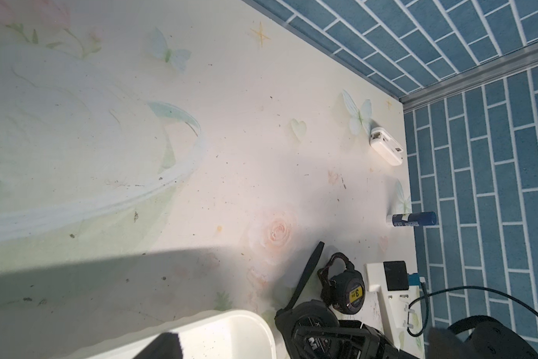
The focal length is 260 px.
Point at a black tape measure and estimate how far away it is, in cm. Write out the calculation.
Location: (343, 288)
Edges: (323, 267), (361, 306)
Apparent span = sqrt((361 - 323)^2 + (306 - 267)^2) = 54 px
Physical span ≈ 8.1 cm
Depth = focal length * physical span / apparent span = 260 * 8.1 / 54 = 39.0 cm
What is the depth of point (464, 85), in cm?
61.7
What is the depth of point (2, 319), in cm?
18.1
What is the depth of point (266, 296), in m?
0.34
